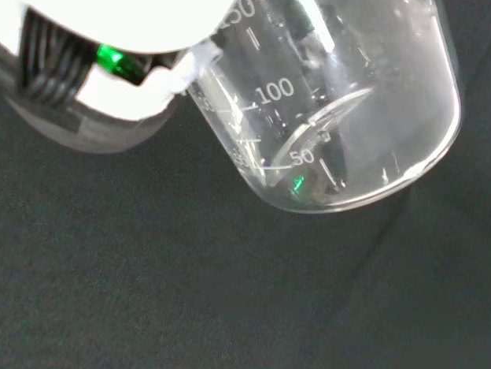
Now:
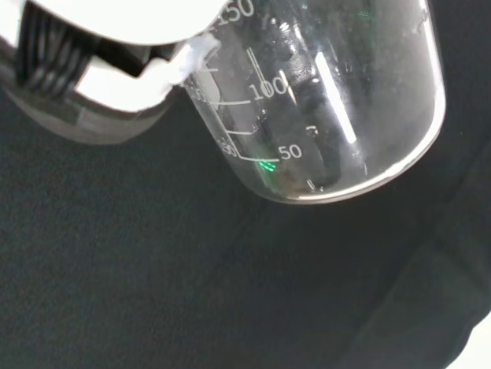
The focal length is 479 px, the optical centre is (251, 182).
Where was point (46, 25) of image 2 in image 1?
[47, 33]
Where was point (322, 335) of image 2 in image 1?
out of view
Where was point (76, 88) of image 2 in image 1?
[77, 97]
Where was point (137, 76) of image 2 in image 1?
[138, 85]
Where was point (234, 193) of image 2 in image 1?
[296, 273]
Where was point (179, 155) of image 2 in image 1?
[231, 230]
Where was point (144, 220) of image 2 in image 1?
[198, 303]
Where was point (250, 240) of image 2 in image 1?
[320, 330]
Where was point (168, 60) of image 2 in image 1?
[170, 68]
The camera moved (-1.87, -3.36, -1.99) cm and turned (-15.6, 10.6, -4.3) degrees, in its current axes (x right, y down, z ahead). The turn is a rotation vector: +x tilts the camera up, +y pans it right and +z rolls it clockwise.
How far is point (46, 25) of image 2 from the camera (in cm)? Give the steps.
In image 1: (47, 33)
Lens distortion: small
With the camera's turn undone = (47, 33) rotated by (15.6, -10.6, 4.3) degrees = (-90, -181)
Disparity in y = -181 - 25 = -206 px
Pixels from centre = -181 - 182 = -363 px
Depth = (focal length * move down - pixels from centre * move ahead) / disparity = (479 * (-3.36) - (-363) * (-1.99)) / (-206) = (-1609.44 - 722.37) / (-206) = -2331.81 / (-206) = 11.3 cm
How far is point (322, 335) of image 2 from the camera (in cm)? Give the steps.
In image 1: out of view, so can't triangulate
Estimated depth ~ 45.3 cm
